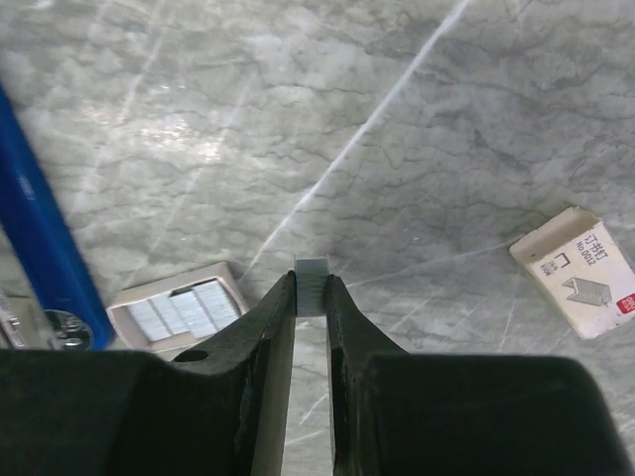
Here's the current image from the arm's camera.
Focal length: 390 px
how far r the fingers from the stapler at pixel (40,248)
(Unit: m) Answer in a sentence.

The separation between the fingertips and the stapler at pixel (40,248) measures 0.118 m.

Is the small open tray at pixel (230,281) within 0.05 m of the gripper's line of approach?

Yes.

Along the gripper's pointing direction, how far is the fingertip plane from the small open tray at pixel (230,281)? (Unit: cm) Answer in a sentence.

In the pointing direction, the distance still to close between the jaws and the small open tray at pixel (230,281) is 1.2 cm.

